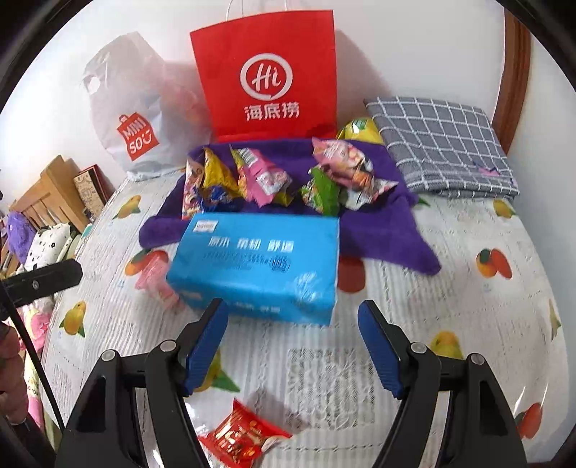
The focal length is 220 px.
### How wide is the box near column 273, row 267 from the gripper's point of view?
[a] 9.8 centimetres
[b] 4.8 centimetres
a

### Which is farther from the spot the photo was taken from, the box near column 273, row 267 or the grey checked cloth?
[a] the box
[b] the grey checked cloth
b

